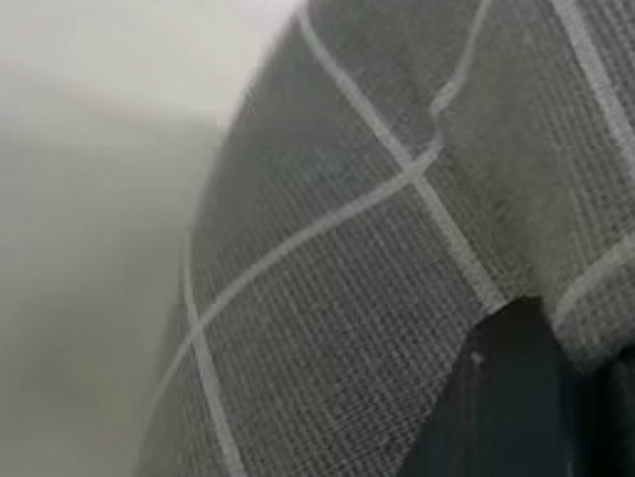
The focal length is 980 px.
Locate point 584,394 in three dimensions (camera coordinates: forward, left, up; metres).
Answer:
(0.074, -0.021, -0.012)

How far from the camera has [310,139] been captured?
136mm

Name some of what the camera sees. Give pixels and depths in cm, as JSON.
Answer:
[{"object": "grid cloth", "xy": [520, 144], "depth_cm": 9.9}]

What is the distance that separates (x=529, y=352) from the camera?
0.072 meters

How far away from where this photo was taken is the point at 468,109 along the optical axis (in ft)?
0.368

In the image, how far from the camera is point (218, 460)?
0.113 meters

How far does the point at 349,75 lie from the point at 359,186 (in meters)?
0.023

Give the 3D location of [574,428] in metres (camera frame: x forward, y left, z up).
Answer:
(0.067, -0.018, -0.014)

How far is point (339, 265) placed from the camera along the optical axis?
11.8 cm

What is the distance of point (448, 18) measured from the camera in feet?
0.407

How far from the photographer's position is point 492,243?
0.338ft

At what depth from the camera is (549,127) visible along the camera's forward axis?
94mm

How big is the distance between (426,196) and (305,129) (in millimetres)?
30
